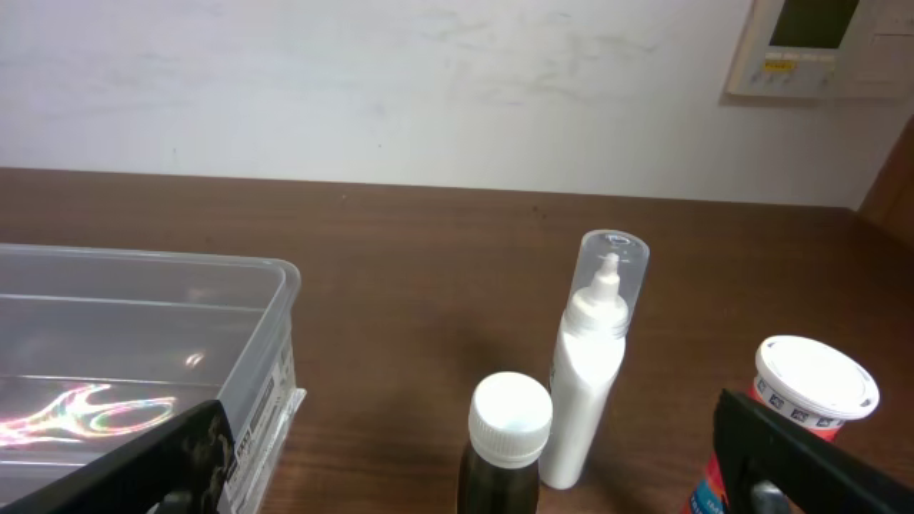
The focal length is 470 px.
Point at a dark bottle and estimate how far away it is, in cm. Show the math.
Location: (511, 404)
Endpoints: (470, 440), (541, 452)
Size in pixels = √((541 − 470)² + (452 − 440)²) = 72 px
True size ≈ 2.5 cm
Distance = focal length × true size / size in pixels = 470 × 2.5 / 72 = 16.3 cm
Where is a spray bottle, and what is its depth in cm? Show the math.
Location: (614, 254)
Endpoints: (554, 351), (619, 368)
Size in pixels = √((619 − 554)² + (368 − 351)²) = 67 px
True size ≈ 3.0 cm
Distance = focal length × true size / size in pixels = 470 × 3.0 / 67 = 21.0 cm
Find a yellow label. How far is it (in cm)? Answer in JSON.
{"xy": [776, 66], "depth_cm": 51.2}
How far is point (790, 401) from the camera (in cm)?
14.7
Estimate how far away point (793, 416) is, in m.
0.148
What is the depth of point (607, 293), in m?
0.208
